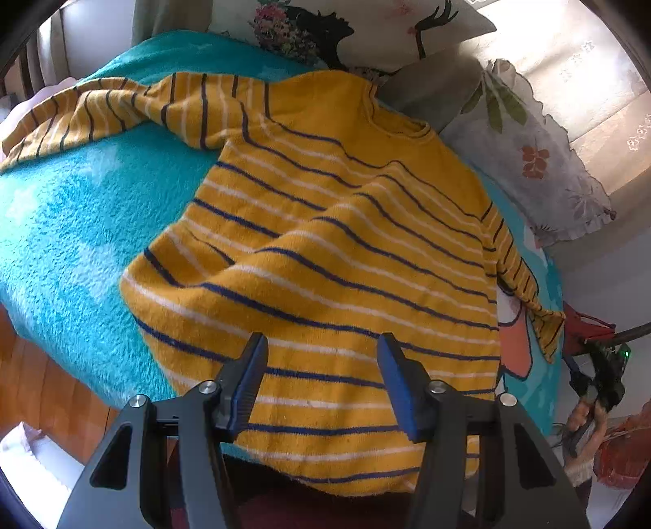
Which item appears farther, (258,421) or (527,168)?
(527,168)

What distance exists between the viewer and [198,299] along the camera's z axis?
13.0cm

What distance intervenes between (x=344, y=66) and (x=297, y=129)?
0.18 metres

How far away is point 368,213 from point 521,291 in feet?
1.09

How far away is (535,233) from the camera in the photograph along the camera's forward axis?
44.8cm

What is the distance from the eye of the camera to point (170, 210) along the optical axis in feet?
0.57

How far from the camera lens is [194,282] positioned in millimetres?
146

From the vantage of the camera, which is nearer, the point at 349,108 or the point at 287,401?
the point at 287,401

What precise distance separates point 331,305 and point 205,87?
273 mm

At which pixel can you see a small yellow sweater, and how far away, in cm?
(338,244), 19.1 cm

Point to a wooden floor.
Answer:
(45, 387)

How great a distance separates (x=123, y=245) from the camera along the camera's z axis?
0.15 m

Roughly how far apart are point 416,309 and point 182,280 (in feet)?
0.65

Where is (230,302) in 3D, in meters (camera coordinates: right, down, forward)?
(-0.054, 0.018, 0.139)

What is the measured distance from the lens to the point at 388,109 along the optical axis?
12.50 inches

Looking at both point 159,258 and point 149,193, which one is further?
point 149,193

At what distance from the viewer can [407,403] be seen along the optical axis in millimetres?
71

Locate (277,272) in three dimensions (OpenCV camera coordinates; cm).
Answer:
(-2.9, 0.0, 15.8)

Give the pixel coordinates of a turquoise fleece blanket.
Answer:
(77, 228)

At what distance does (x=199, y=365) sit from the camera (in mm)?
128
